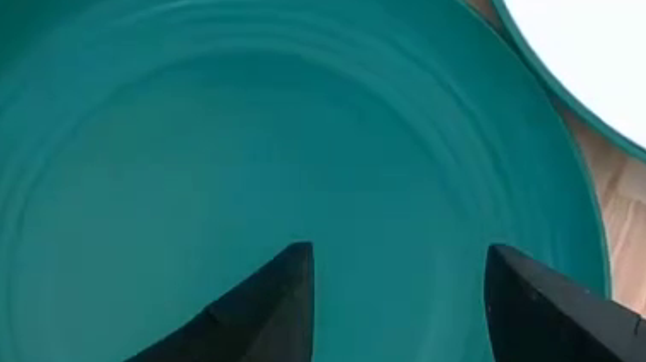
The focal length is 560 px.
What's the depth of point [127, 2] in this frame?
A) 219 mm
B) 65 mm
C) 119 mm
D) 36 mm
A) 219 mm
What's the depth of point [241, 354] in this frame?
A) 136 mm
B) 63 mm
B) 63 mm
What's the depth of point [221, 125] in this frame?
A) 345 mm
B) 229 mm
B) 229 mm
What's the depth of point [457, 234] in this frame?
A) 220 mm
B) 110 mm
A) 220 mm
What's the depth of point [140, 151] in this frame?
A) 227 mm
B) 340 mm
C) 152 mm
D) 508 mm
A) 227 mm
What's the depth of point [515, 75] in this frame?
A) 386 mm
B) 208 mm
B) 208 mm
